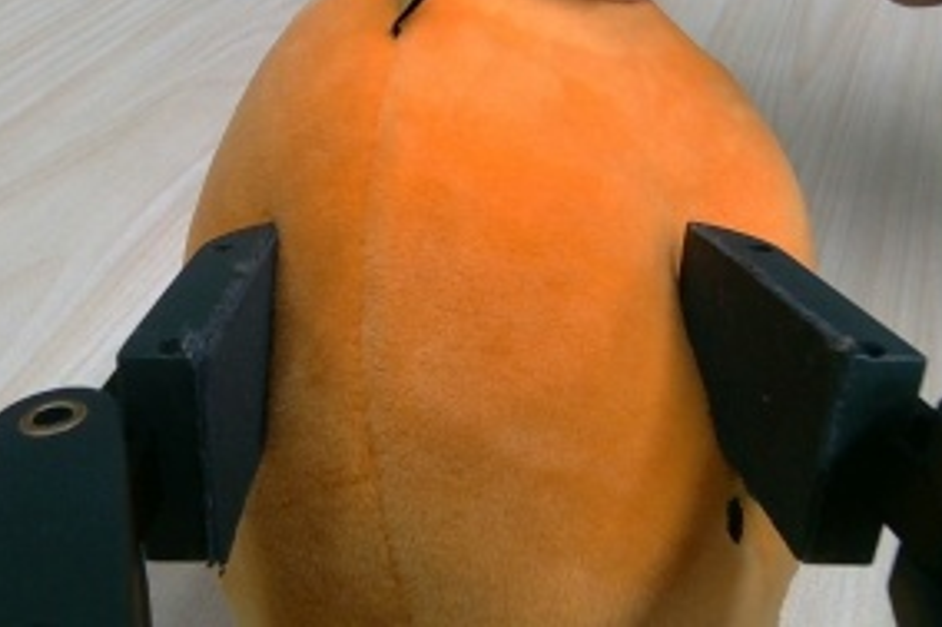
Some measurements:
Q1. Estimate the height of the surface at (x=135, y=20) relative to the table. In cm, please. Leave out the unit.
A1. 0.0

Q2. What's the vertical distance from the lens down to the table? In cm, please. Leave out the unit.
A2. 16.3

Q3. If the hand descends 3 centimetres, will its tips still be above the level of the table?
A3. yes

